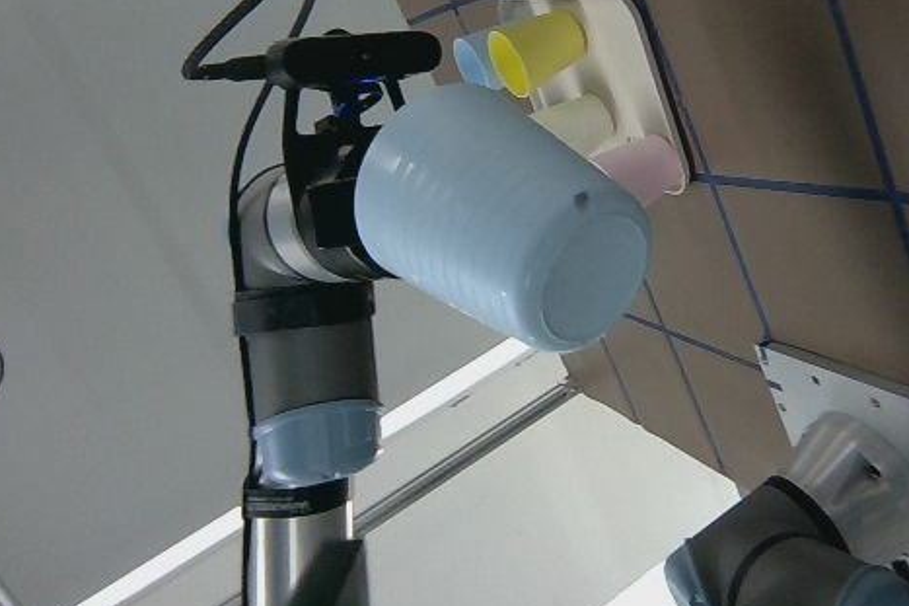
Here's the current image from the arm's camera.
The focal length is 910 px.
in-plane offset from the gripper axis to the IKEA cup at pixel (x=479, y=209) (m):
0.05 to the left and 0.04 up
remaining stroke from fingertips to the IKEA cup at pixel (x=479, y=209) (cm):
18
